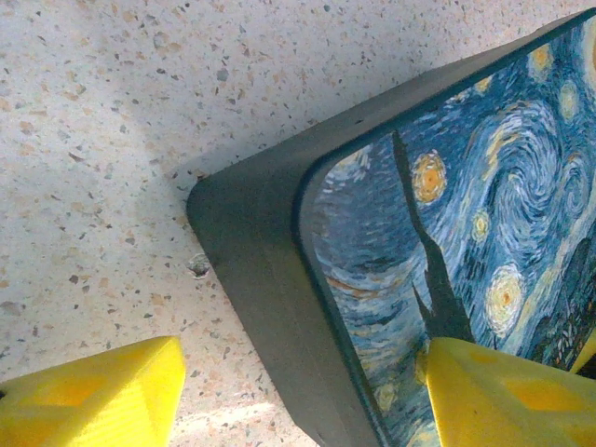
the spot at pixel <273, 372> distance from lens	13.9 centimeters
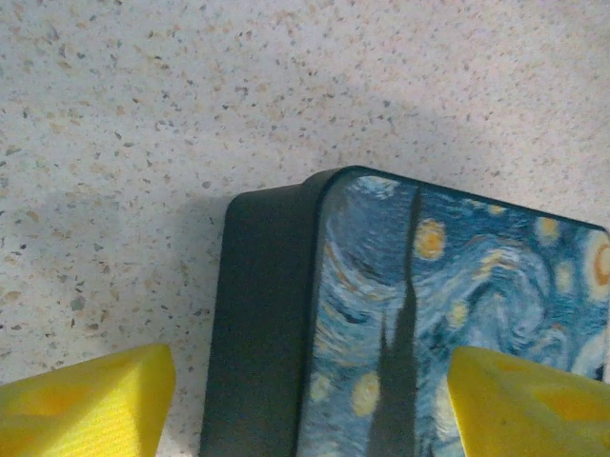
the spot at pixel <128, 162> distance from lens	13.6 centimeters
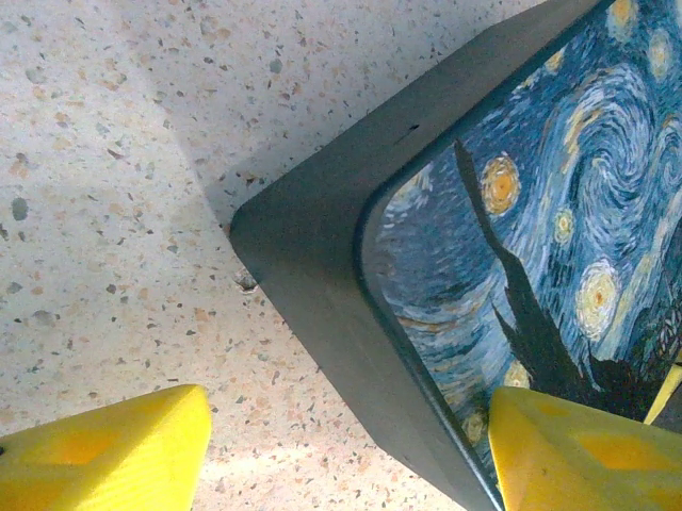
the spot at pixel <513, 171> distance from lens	9.1 centimeters
